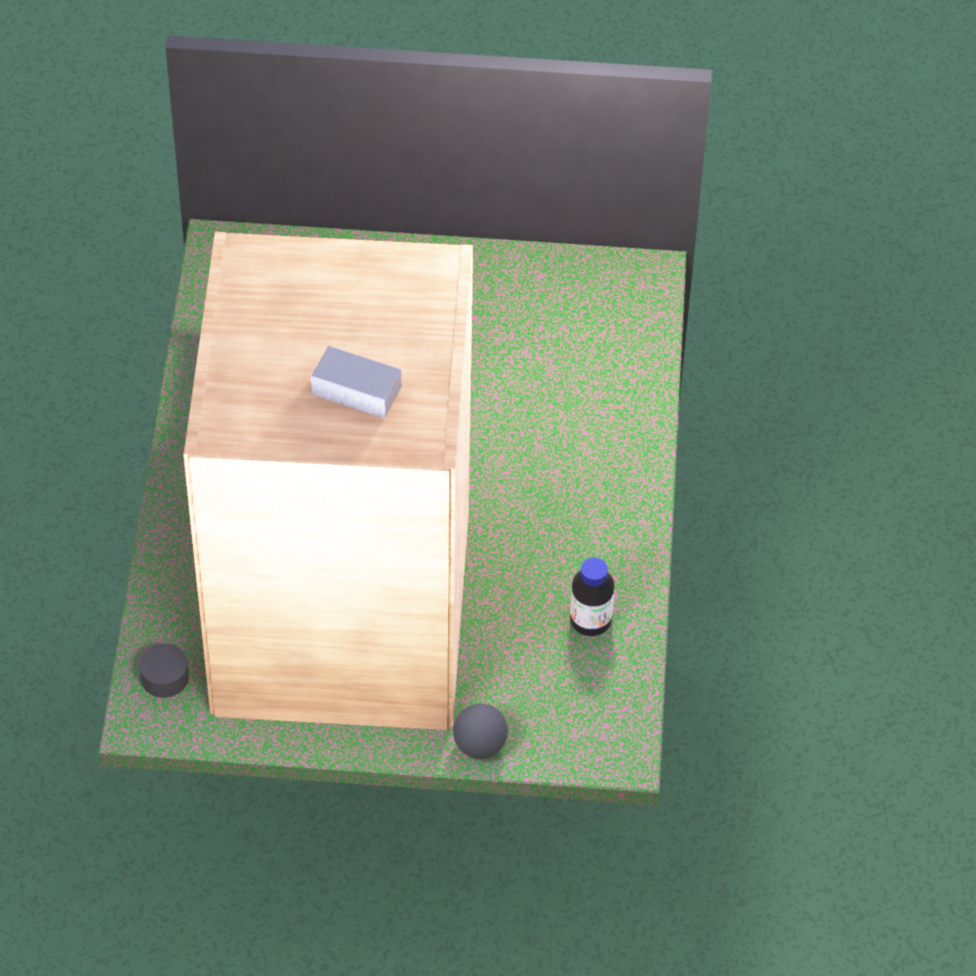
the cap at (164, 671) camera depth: 3.63 meters.
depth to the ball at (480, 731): 3.56 meters.
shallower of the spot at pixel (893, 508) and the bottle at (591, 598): The bottle at (591, 598).
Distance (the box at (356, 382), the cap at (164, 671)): 0.53 meters.
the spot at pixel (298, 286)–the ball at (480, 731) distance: 0.54 meters.
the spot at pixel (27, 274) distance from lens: 5.17 meters.
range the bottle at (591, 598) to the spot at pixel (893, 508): 1.37 meters.
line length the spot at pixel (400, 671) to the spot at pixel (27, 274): 1.83 meters.
